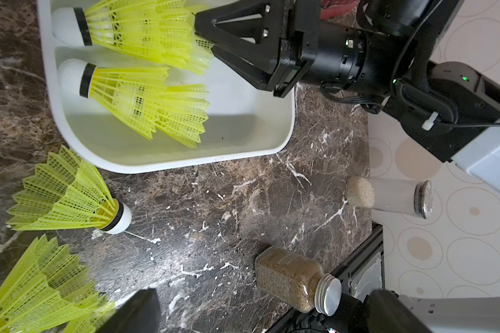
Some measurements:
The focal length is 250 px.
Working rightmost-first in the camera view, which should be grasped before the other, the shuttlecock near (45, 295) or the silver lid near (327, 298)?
The silver lid
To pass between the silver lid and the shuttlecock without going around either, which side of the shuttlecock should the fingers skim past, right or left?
Right
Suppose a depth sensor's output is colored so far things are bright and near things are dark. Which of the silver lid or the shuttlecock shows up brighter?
The silver lid
